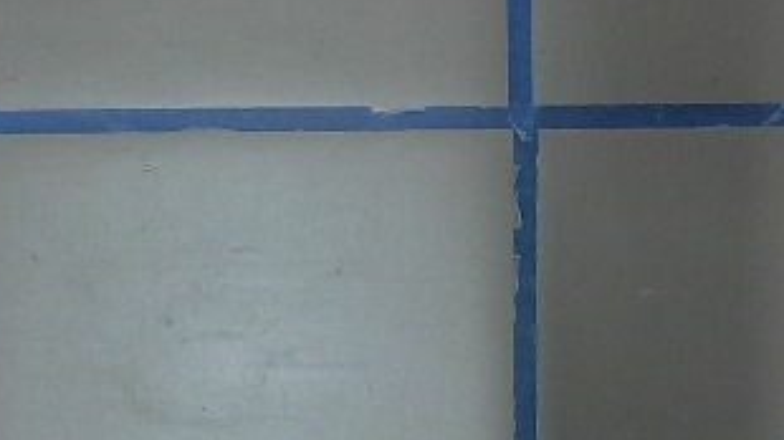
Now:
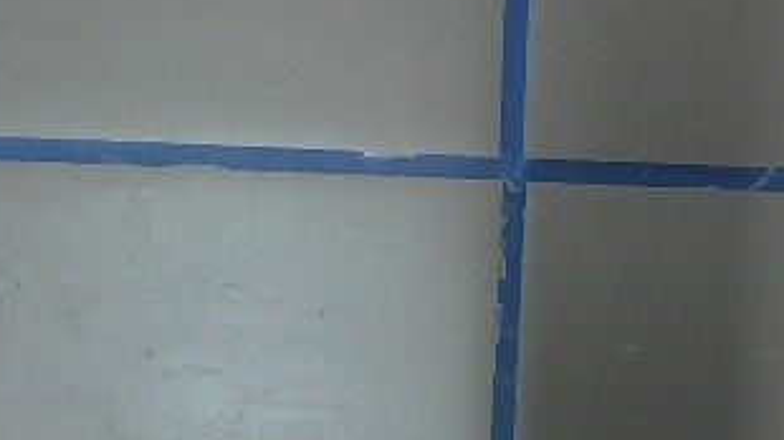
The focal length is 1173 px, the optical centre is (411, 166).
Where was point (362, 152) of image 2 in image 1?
[371, 108]
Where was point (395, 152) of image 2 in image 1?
[404, 107]
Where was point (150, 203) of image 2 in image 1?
[161, 170]
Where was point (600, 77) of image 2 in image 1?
[607, 20]
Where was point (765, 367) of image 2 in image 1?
out of view
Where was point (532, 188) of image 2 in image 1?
[543, 136]
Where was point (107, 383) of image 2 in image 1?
[127, 352]
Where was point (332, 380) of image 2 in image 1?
[352, 339]
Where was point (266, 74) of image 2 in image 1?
[271, 34]
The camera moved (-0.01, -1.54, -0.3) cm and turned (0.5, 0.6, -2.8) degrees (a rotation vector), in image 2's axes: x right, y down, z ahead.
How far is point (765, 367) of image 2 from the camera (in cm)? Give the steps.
Same point in image 1: out of view, so can't triangulate
Estimated depth: about 49.3 cm
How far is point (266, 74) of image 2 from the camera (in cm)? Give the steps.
Same point in image 1: (271, 34)
Lens distortion: small
Corrected for the turn = (271, 34) rotated by (-0.5, -0.6, 2.8) degrees = (265, 37)
Shift in y = 37 - 74 = -37 px
Pixels from centre = 37 - 166 = -129 px
Depth = (focal length * move down - pixels from centre * move ahead) / shift = (1173 * (-1.54) - (-129) * (-0.3)) / (-37) = (-1806.42 - 38.7) / (-37) = -1845.12 / (-37) = 49.9 cm
